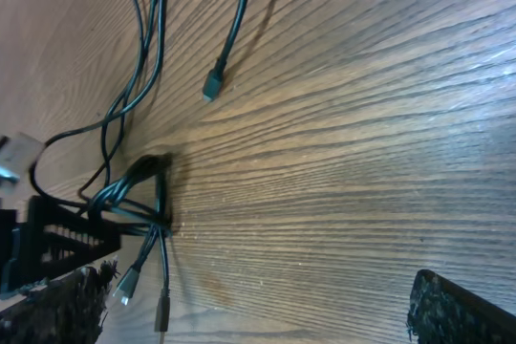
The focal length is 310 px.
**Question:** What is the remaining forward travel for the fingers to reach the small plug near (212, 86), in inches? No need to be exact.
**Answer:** Approximately 7 inches

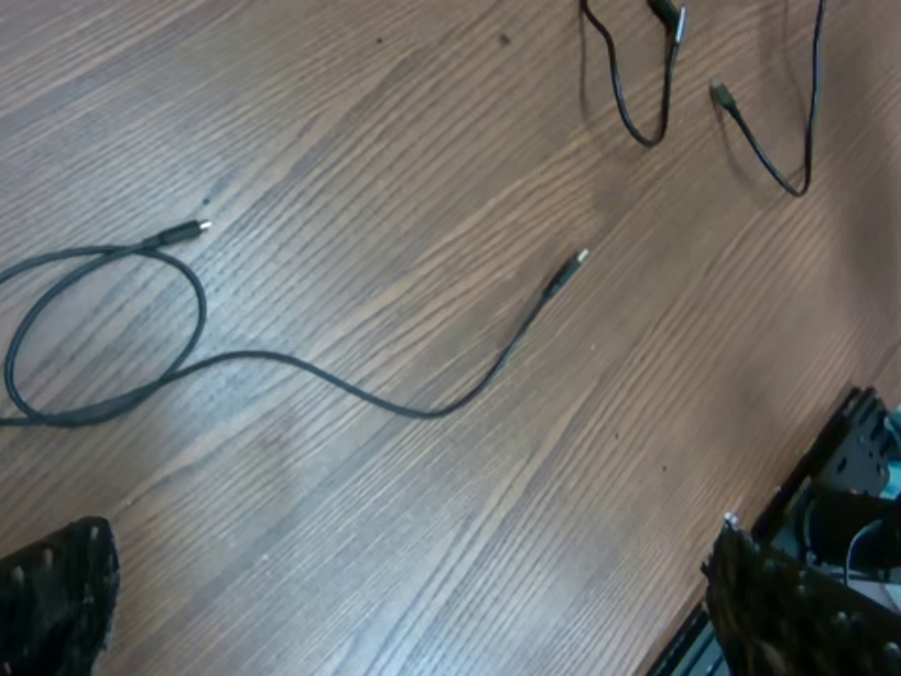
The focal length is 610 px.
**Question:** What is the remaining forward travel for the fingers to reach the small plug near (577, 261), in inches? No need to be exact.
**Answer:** Approximately 15 inches

